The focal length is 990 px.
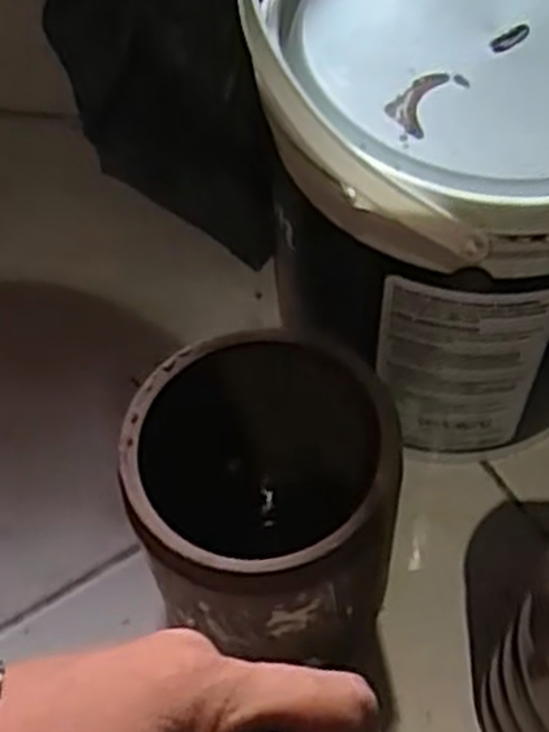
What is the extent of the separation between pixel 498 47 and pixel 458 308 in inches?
4.01

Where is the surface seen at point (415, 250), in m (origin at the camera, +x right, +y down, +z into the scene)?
(0.051, -0.042, 0.357)

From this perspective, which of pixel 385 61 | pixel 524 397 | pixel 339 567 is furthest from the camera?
pixel 524 397

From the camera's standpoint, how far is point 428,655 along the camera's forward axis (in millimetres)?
444

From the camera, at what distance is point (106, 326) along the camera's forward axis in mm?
551

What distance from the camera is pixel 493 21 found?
38.7 cm

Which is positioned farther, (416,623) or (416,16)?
(416,623)

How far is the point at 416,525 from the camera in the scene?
0.470 metres

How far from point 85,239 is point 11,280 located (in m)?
0.048

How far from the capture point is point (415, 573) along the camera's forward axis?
1.515 feet

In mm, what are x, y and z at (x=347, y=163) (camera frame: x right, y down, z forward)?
(25, -69, 336)

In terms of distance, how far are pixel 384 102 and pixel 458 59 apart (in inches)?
1.52

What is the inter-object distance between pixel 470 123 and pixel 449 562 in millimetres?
210

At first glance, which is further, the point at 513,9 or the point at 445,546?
the point at 445,546

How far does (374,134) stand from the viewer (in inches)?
13.95

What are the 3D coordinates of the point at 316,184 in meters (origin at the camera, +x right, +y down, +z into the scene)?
(0.016, -0.067, 0.365)

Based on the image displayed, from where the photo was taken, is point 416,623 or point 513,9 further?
point 416,623

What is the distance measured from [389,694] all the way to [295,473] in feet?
0.386

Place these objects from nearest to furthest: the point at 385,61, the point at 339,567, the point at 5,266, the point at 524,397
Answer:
the point at 339,567, the point at 385,61, the point at 524,397, the point at 5,266

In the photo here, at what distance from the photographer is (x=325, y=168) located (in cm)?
34.5

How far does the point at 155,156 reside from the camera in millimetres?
549

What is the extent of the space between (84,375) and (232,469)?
0.104m

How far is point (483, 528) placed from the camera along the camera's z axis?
18.67 inches
